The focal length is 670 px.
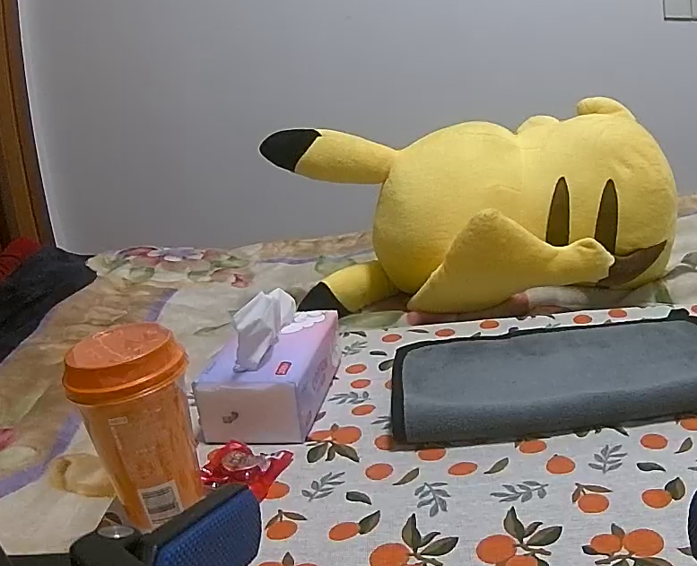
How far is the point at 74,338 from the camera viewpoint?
0.797 meters

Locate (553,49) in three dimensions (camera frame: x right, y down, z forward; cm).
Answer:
(54.2, -65.7, 171.6)

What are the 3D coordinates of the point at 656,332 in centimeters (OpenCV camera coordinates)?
(29.8, 4.6, 60.3)

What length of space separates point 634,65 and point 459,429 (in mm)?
1579

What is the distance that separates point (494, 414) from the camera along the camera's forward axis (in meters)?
0.491

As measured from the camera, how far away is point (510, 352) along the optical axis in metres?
0.611

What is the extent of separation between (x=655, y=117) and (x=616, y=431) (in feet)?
5.075

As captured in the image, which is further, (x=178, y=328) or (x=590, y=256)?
(x=178, y=328)

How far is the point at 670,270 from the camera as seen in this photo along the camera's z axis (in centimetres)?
82.7

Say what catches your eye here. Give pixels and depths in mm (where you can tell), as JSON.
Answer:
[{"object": "red wrapper", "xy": [243, 461], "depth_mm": 487}, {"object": "tissue box", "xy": [266, 386], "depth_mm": 520}, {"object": "grey towel", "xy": [561, 377], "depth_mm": 545}, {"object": "orange cup", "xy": [135, 419], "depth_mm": 384}, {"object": "yellow plush", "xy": [519, 222]}, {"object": "orange-print cloth", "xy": [473, 550], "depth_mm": 375}]

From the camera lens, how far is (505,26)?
1.715 m

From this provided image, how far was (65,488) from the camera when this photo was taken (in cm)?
52.9

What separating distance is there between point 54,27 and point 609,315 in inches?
73.56

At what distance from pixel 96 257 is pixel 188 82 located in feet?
2.952

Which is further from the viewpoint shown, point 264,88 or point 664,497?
point 264,88

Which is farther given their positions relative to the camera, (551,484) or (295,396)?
(295,396)

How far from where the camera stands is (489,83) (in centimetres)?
176.9

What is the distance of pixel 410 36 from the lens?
1.754 metres
